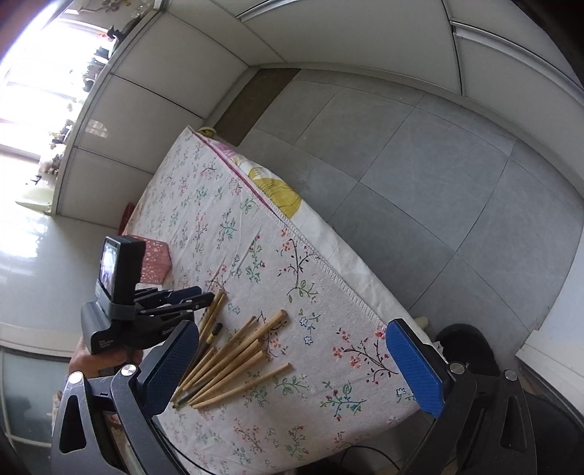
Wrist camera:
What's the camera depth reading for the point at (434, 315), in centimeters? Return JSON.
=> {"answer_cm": 39.6}
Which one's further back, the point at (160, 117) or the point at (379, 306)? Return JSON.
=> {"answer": "point at (160, 117)"}
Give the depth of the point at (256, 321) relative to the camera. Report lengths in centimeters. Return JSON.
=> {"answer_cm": 24.3}
